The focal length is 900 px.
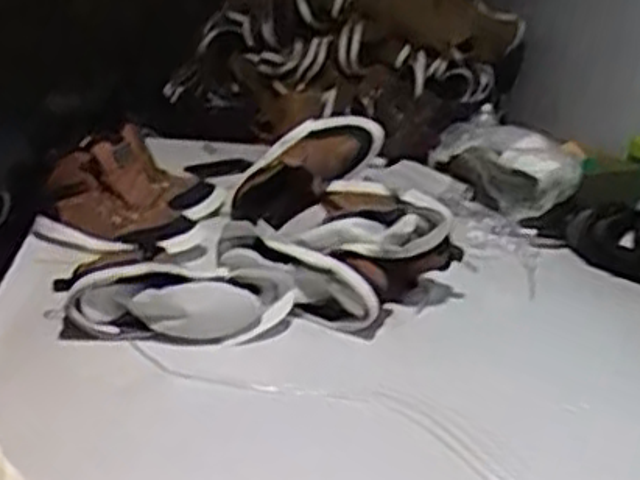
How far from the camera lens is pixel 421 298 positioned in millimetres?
1532

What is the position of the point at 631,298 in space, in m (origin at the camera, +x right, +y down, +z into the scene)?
(0.556, 0.104, 1.610)

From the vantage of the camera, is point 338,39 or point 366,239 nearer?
point 366,239

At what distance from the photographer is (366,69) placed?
8.202 ft

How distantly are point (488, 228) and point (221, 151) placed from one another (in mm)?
700

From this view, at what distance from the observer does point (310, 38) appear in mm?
2565

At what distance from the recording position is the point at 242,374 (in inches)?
46.20

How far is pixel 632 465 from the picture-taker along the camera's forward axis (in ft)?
3.512

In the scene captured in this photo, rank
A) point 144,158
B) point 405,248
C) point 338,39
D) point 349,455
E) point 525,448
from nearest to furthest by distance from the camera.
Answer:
point 349,455 → point 525,448 → point 405,248 → point 144,158 → point 338,39

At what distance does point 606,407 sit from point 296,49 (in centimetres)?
166.2

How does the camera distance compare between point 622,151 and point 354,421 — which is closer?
point 354,421

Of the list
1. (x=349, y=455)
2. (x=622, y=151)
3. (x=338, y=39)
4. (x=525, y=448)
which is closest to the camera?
(x=349, y=455)

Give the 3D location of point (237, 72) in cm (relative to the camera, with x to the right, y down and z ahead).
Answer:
(-26.8, -54.2, 291.9)

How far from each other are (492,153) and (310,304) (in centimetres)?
67.6

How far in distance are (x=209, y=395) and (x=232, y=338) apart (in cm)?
10.3

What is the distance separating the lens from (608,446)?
3.643ft

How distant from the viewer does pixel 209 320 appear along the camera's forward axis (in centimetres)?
121.0

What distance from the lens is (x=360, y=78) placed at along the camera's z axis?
2558mm

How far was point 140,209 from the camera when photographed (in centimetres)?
151.3

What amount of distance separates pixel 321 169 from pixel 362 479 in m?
0.758

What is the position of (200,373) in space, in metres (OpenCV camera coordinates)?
(-0.154, 0.170, 1.153)

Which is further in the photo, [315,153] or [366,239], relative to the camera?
[315,153]
